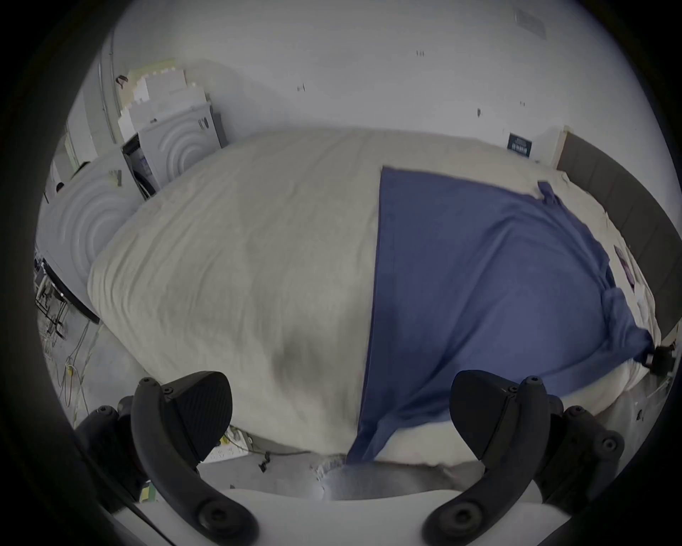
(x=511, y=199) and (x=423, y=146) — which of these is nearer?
(x=511, y=199)

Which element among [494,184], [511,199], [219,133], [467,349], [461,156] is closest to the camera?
[467,349]

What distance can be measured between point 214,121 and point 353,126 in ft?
3.15

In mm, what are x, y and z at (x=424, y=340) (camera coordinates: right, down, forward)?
(82, 66, 182)

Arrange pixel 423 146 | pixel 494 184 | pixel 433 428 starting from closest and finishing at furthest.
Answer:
pixel 433 428 < pixel 494 184 < pixel 423 146

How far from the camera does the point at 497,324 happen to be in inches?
7.06

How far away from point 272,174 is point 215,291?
13.95 inches

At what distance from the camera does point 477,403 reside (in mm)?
57

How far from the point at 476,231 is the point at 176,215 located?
66.3 centimetres

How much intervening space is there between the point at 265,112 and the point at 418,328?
139.8cm

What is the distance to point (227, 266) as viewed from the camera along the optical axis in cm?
26.2

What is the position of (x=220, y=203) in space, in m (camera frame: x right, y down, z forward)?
(-0.278, -0.160, 0.389)

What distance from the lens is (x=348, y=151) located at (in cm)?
52.8

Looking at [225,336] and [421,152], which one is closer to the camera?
[225,336]

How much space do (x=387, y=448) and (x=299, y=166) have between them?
573 mm

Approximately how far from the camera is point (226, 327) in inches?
7.95

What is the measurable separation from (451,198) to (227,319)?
1.383ft

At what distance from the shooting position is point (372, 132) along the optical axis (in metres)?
0.75

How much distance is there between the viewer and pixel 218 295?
230 mm

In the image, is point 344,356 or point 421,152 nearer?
point 344,356

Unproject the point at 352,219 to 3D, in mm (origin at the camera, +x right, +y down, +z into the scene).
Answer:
(17, -85, 308)

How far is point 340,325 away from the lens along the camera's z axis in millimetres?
199

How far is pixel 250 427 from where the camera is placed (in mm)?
143
